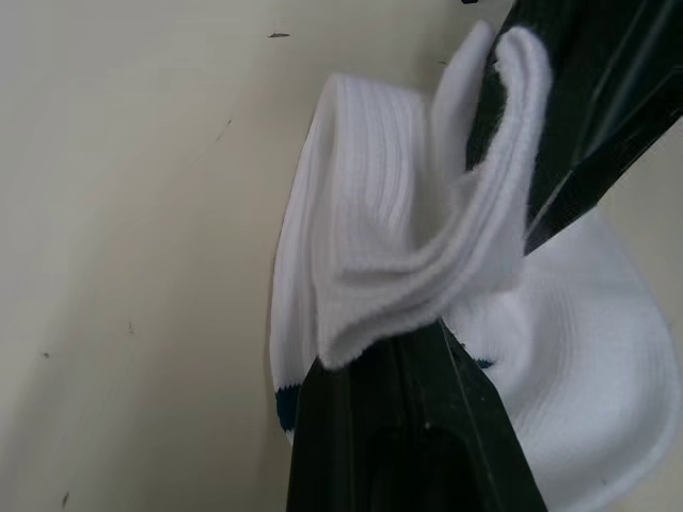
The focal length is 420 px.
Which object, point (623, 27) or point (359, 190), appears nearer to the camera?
point (623, 27)

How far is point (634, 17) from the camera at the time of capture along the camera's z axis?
0.06 m

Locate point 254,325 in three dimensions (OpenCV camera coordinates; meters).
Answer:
(-0.022, 0.018, 0.106)

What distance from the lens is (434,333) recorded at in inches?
2.56

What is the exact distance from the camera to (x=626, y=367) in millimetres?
96

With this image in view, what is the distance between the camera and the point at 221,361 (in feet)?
0.34

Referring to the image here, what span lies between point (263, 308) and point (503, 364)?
0.06 meters

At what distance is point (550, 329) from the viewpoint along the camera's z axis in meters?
0.10

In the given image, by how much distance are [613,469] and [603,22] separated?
86mm

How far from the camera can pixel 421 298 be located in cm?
6.6

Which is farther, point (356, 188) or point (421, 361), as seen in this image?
point (356, 188)

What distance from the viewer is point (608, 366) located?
3.77 inches

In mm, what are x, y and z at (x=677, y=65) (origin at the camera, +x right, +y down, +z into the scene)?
(50, -28, 62)

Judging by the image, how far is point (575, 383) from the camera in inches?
3.69

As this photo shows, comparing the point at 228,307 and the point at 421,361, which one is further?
the point at 228,307

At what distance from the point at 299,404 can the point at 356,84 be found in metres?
0.08

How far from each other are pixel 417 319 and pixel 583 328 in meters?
0.06

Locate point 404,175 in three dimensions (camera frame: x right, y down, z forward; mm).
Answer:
(15, -18, 96)

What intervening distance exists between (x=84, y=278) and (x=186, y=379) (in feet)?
0.13

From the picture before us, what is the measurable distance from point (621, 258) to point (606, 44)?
0.07 metres

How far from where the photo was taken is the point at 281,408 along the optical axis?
0.09m
